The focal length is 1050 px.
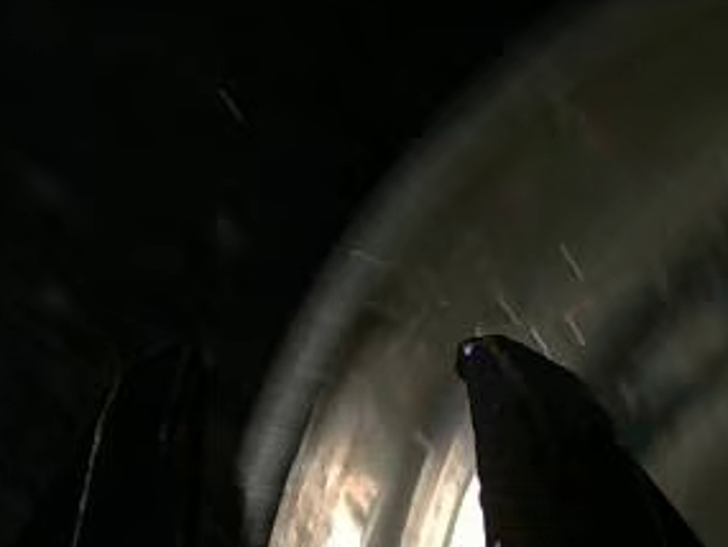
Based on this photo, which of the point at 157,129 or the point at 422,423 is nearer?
the point at 422,423

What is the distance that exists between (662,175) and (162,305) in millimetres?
69

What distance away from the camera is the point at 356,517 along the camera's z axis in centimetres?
11.7

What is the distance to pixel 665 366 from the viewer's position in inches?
4.80

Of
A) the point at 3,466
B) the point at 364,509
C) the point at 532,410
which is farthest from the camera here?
the point at 3,466

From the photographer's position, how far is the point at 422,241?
0.120 metres

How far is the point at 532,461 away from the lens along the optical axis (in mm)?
87

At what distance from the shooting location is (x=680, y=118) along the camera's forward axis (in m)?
0.129

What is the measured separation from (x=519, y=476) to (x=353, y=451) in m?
0.033

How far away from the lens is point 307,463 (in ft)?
0.383

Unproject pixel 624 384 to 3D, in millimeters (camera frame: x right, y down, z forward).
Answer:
(29, 12, 120)

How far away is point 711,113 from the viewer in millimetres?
130

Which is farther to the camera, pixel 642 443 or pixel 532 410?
pixel 642 443

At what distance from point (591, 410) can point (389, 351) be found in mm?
33

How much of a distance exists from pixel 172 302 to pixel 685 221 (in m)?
0.069

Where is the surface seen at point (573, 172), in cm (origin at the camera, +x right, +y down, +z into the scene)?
(2.5, -1.2, 12.6)

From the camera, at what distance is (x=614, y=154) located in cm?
12.7

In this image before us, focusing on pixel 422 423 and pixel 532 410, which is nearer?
pixel 532 410

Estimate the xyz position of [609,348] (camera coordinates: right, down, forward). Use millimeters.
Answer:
(28, 8, 121)

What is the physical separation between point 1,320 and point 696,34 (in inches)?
3.92

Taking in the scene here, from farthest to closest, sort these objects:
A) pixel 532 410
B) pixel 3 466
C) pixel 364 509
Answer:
pixel 3 466 > pixel 364 509 > pixel 532 410

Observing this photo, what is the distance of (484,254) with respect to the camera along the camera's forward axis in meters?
0.122
